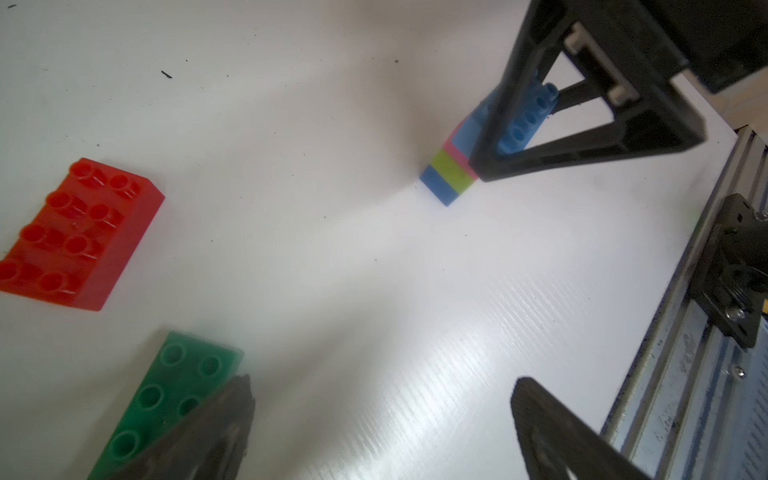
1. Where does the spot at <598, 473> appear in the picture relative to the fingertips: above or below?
The spot at <598, 473> appears below the fingertips in the picture.
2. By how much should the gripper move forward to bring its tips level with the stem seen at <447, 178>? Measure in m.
0.122 m along the approach axis.
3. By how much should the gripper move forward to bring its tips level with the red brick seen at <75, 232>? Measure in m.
0.049 m along the approach axis.
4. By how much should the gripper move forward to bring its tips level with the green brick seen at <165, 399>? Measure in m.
0.010 m along the approach axis.
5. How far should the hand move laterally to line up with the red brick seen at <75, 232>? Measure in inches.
Should be 5.6 in left.
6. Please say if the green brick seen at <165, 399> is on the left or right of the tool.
Hmm, left.
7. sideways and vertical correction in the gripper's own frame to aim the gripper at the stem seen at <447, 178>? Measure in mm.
Move the gripper 45 mm right and 39 mm up.
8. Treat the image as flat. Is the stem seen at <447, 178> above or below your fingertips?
The stem seen at <447, 178> appears above the fingertips in the image.
